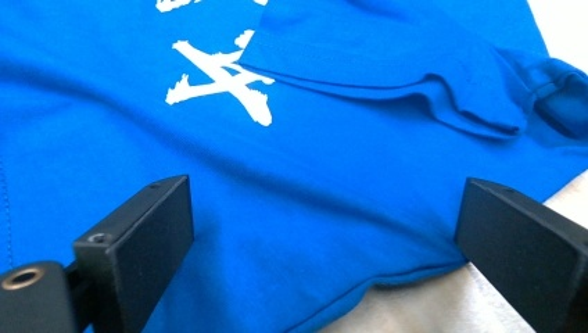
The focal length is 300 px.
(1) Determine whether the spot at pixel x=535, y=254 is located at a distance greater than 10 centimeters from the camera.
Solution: no
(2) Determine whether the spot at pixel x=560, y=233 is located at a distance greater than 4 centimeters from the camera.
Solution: yes
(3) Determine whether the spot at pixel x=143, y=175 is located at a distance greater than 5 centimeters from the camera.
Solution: yes
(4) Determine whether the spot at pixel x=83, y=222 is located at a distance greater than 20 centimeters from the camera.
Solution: no
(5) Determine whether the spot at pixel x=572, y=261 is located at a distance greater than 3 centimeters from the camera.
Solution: yes
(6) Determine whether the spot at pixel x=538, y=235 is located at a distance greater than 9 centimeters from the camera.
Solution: no
